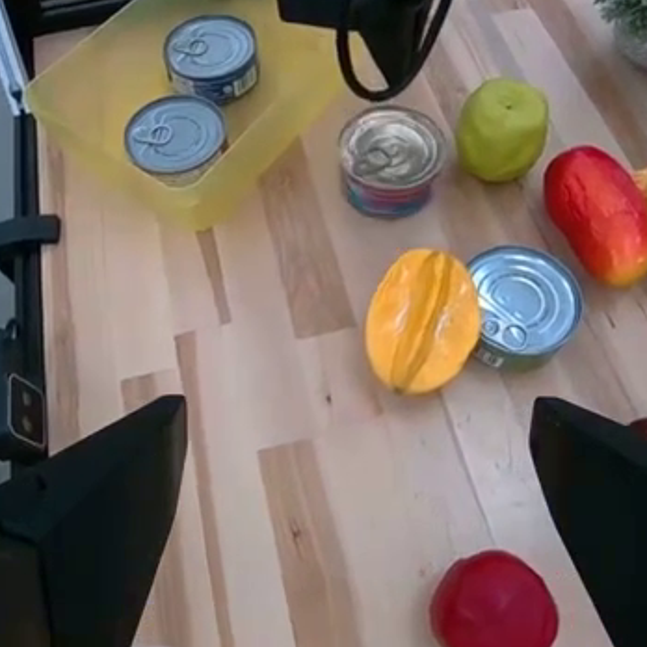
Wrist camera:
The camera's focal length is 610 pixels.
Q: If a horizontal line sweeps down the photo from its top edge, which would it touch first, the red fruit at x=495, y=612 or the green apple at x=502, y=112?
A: the green apple
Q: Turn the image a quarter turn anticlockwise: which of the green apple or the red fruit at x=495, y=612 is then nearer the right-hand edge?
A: the red fruit
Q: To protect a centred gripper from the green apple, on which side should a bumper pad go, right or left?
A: right
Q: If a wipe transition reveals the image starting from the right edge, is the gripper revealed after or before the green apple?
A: after
